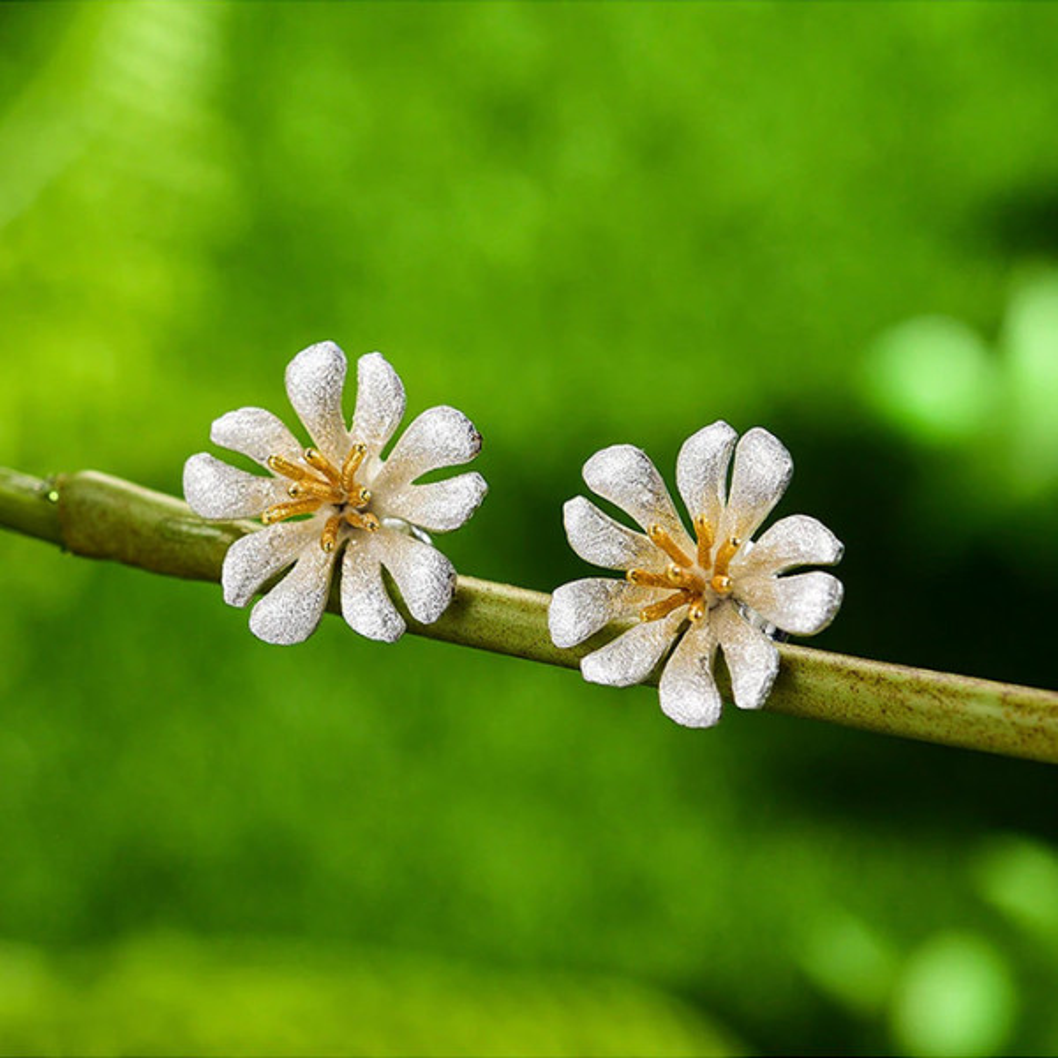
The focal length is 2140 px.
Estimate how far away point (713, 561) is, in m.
0.104
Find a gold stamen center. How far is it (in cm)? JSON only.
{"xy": [688, 572], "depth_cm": 10.4}
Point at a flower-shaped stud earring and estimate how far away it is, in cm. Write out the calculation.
Location: (339, 501)
Edge pixels: (268, 639), (399, 378)
Span in pixels = √((399 - 268)² + (639 - 378)²) = 292 px
Physical span ≈ 1.4 cm
Distance from the camera = focal length × physical span / span in pixels = 2140 × 1.4 / 292 = 10.3 cm
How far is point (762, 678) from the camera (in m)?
0.098
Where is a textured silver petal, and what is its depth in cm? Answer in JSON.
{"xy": [320, 397], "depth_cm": 10.7}
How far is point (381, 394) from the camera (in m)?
0.106
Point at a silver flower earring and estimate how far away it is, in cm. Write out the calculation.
Location: (693, 573)
Edge pixels: (633, 683), (760, 429)
Span in pixels = √((760 - 633)² + (683 - 429)²) = 284 px
Physical span ≈ 1.4 cm
Distance from the camera = focal length × physical span / span in pixels = 2140 × 1.4 / 284 = 10.5 cm
